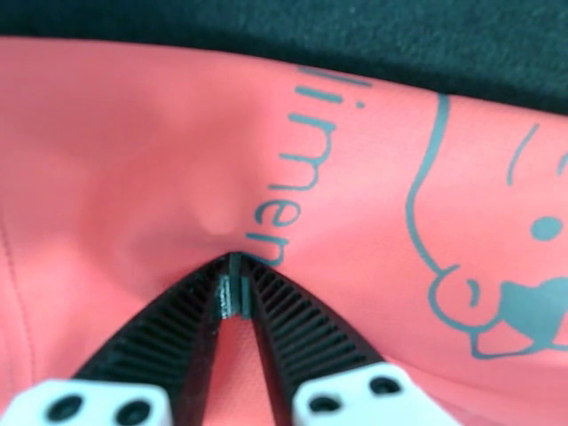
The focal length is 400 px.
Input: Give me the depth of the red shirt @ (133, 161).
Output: 4.6 in
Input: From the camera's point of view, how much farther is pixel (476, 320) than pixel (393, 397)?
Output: 2.2 in
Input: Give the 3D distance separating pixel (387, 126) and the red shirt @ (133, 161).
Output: 2.9 in
